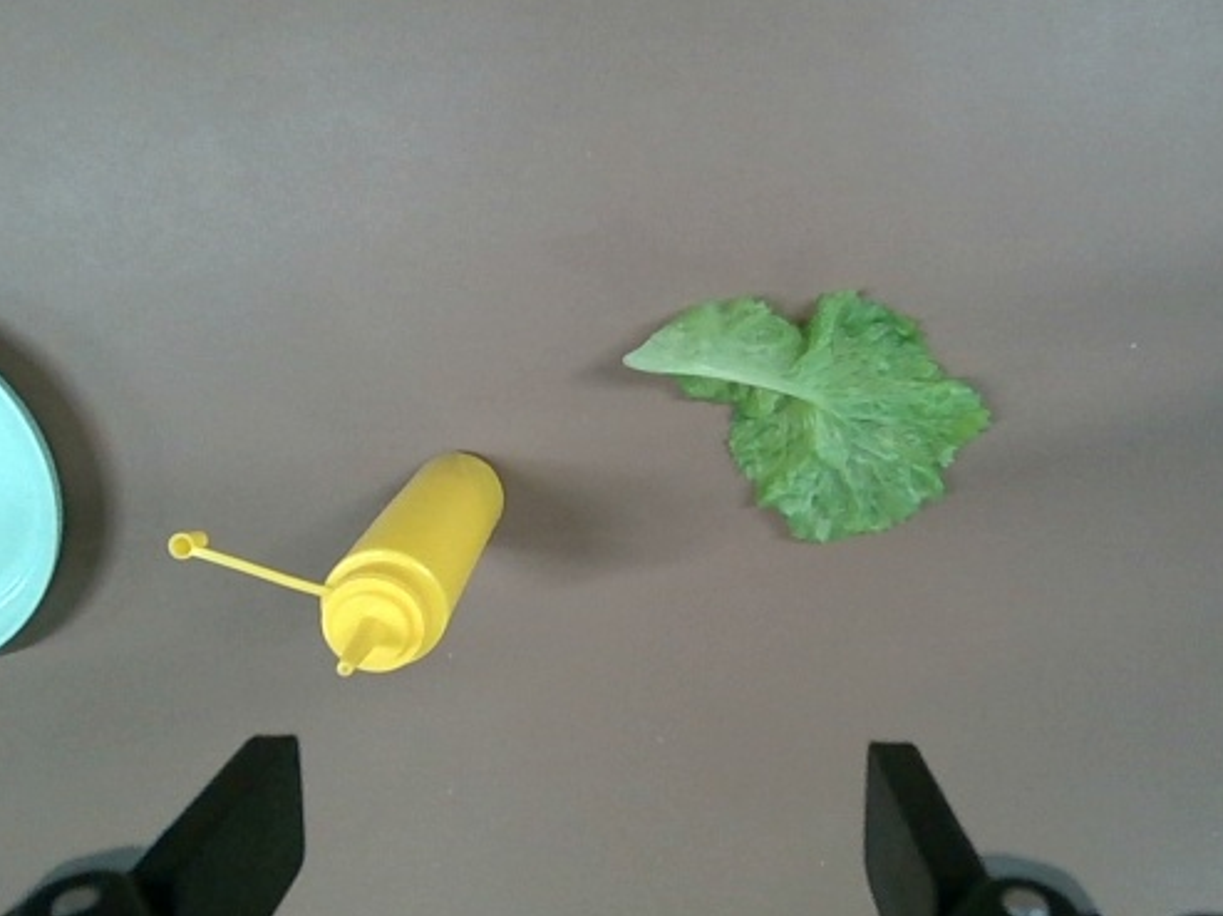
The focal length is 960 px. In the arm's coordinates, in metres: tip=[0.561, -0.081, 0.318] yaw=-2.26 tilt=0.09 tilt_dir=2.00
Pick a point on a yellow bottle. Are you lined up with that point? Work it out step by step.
Yellow bottle: pixel (388, 597)
Spot straight below the gripper: (653, 406)
Error right in the picture: about -0.093 m
Error up in the picture: about -0.041 m
Picture right, in the arm's axes = (cos(yaw), sin(yaw)) = (cos(-2.26), sin(-2.26)) = (-0.636, -0.772)
Picture up, in the arm's axes = (-sin(yaw), cos(yaw)) = (0.772, -0.636)
Move = error right * picture right + error up * picture up = -0.093 * (-0.636, -0.772) + (-0.041) * (0.772, -0.636) = (0.027, 0.098) m
Goal = tip + move = (0.561, -0.081) + (0.027, 0.098) = (0.588, 0.017) m
Length of the move = sqrt(0.027^2 + 0.098^2) = 0.102 m
Lined up (within 0.02 m)? 0.102 >= 0.02, so no
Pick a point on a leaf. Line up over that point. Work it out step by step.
Leaf: pixel (852, 423)
Spot straight below the gripper: (653, 406)
Error right in the picture: about 0.095 m
Error up in the picture: about -0.006 m
Picture right, in the arm's axes = (cos(yaw), sin(yaw)) = (cos(-2.26), sin(-2.26)) = (-0.636, -0.772)
Picture up, in the arm's axes = (-sin(yaw), cos(yaw)) = (0.772, -0.636)
Move = error right * picture right + error up * picture up = 0.095 * (-0.636, -0.772) + (-0.006) * (0.772, -0.636) = (-0.065, -0.070) m
Goal = tip + move = (0.561, -0.081) + (-0.065, -0.070) = (0.496, -0.151) m
Length of the move = sqrt((-0.065)^2 + (-0.070)^2) = 0.096 m
Lined up to begin with (within 0.02 m)? 0.096 >= 0.02, so no
